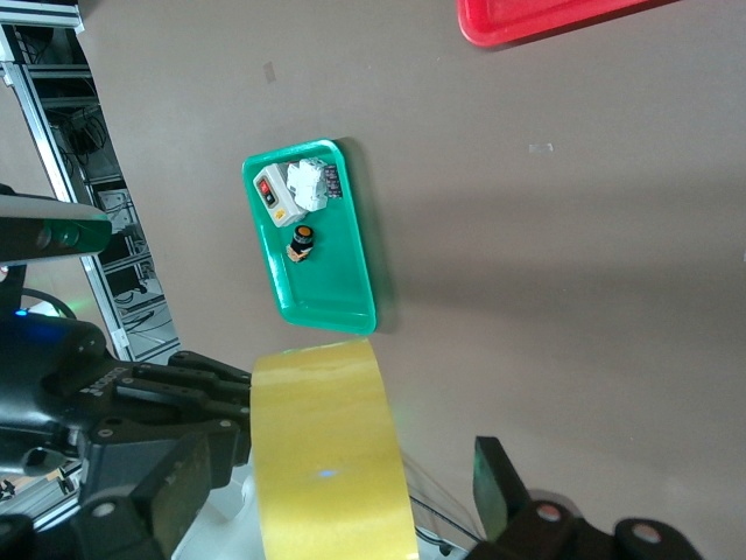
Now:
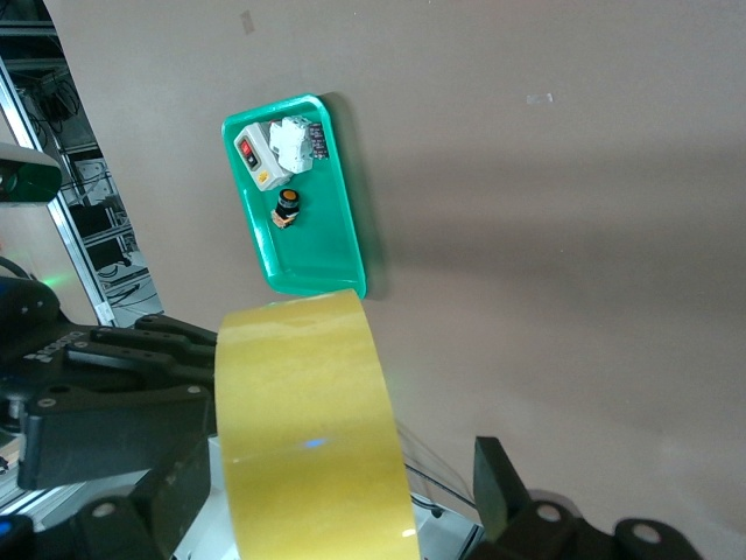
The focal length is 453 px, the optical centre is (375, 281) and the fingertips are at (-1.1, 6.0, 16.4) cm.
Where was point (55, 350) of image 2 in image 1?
[104, 385]
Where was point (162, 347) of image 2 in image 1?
[195, 383]
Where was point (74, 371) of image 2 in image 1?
[121, 404]
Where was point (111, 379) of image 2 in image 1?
[153, 412]
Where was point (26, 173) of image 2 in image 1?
[87, 229]
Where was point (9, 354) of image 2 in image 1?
[68, 388]
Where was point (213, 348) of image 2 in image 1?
[245, 387]
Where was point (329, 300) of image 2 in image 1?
[344, 347]
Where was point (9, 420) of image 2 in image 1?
[68, 447]
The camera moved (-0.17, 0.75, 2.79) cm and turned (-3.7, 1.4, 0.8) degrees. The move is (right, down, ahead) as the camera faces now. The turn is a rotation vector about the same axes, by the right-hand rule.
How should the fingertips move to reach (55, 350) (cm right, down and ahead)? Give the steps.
Same point in image 1: (104, 385)
Lens distortion: small
Corrected for the turn = (104, 385) rotated by (3.7, -1.4, -0.8) degrees = (94, 360)
Parallax in x = 94 − 55 = 39 px
Pixels from centre = 94 − 375 = -281 px
Depth = (focal length × move right − pixels from centre × move ahead) ÷ parallax = (453 × (-0.17) − (-281) × 2.79) ÷ 39 = (-77.01 − (-783.99)) ÷ 39 = 706.98 ÷ 39 = 18.1 cm
Right of the camera ≈ -13.0 cm
Down from the camera ≈ 2.8 cm
From the fingertips = (right, down, depth) − fingertips = (-13.0, 2.8, 18.1) − (-1.1, 6.0, 16.4) = (-11.9, -3.2, 1.7) cm
Is that point where the fingertips would close? no
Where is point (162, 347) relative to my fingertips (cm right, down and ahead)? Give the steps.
Same point in image 1: (195, 383)
Lens distortion: small
Corrected for the turn = (195, 383) rotated by (3.7, -1.4, -0.8) degrees = (186, 356)
Parallax in x = 186 − 162 = 24 px
Pixels from centre = 186 − 375 = -189 px
Depth = (focal length × move right − pixels from centre × move ahead) ÷ parallax = (453 × (-0.17) − (-189) × 2.79) ÷ 24 = (-77.01 − (-527.31)) ÷ 24 = 450.3 ÷ 24 = 18.8 cm
Right of the camera = (x − centre x) × depth ÷ focal length = (162 − 375) × 18.8 ÷ 453 = -8.8 cm
Down from the camera = (y − centre y) × depth ÷ focal length = (347 − 281) × 18.8 ÷ 453 = 2.7 cm
From the fingertips = (right, down, depth) − fingertips = (-8.8, 2.7, 18.8) − (-1.1, 6.0, 16.4) = (-7.7, -3.3, 2.4) cm
Is that point where the fingertips would close? no
